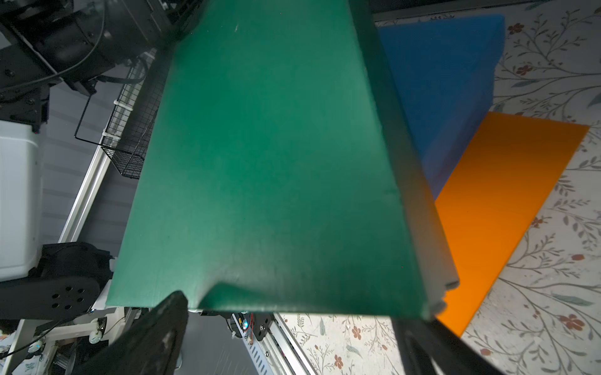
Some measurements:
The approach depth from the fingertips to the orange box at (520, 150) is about 14.9 cm.
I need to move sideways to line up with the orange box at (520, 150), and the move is 23.6 cm to the right.
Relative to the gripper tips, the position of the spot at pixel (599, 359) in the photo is lower.
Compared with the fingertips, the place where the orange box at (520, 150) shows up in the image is higher.
